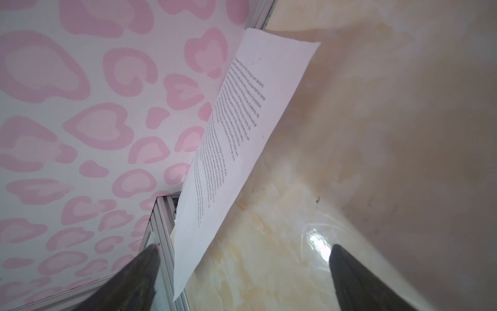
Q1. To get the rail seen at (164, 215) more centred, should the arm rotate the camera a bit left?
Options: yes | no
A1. yes

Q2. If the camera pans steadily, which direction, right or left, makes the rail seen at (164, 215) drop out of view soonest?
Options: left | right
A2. right

